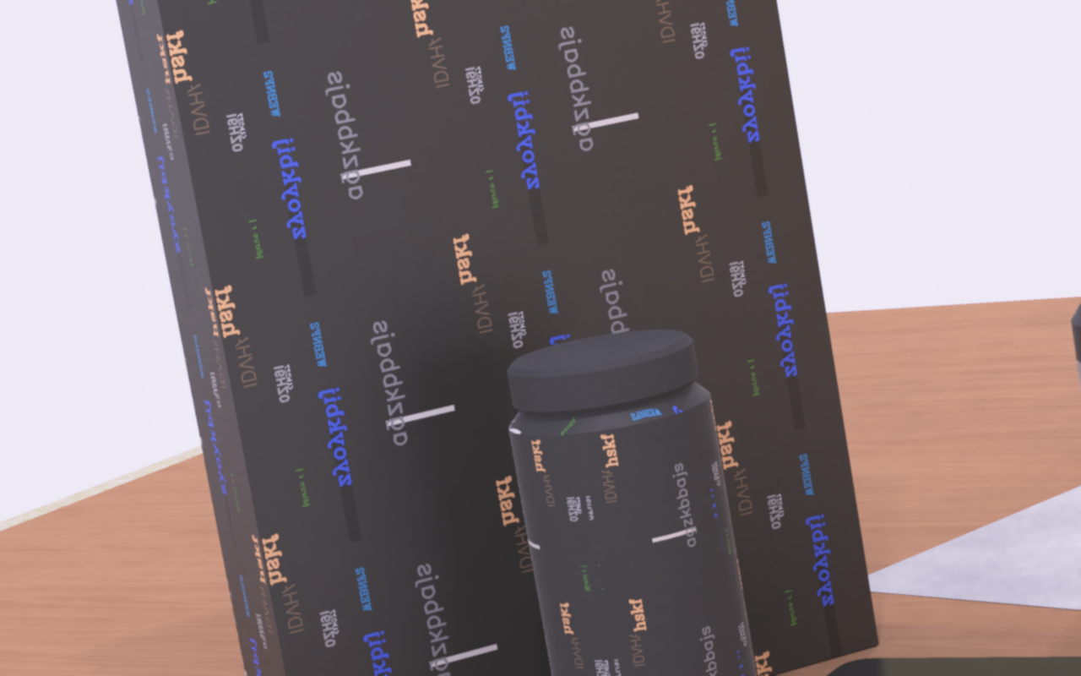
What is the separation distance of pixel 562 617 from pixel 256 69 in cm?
20.5

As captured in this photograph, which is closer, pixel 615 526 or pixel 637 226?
pixel 615 526

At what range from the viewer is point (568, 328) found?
1.02 meters

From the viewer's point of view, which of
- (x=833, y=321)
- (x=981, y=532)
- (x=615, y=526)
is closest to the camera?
(x=615, y=526)

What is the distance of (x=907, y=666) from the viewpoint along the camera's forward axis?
1012 millimetres

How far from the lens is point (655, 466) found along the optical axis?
3.013 ft

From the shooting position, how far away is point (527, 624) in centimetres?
102.1

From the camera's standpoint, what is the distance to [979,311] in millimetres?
1745

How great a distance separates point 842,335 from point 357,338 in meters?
0.79

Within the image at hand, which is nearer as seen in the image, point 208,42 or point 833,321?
point 208,42

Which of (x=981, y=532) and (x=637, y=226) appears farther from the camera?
(x=981, y=532)

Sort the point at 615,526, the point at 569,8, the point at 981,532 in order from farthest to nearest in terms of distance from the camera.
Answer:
the point at 981,532 → the point at 569,8 → the point at 615,526

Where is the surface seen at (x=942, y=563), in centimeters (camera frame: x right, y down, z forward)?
(15.9, 8.9, 117.4)

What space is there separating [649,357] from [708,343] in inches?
4.79

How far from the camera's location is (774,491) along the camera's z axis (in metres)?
1.05

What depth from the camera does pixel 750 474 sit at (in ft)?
3.44

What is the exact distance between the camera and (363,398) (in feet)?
3.26

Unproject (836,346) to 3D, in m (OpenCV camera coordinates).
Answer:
(0.171, 0.005, 1.712)

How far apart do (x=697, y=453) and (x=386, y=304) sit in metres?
0.13

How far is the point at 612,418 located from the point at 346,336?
115mm

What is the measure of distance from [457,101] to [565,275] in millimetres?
71

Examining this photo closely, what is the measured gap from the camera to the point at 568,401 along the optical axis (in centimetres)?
91.8

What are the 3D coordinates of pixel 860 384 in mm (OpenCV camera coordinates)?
(170, 25, 1581)
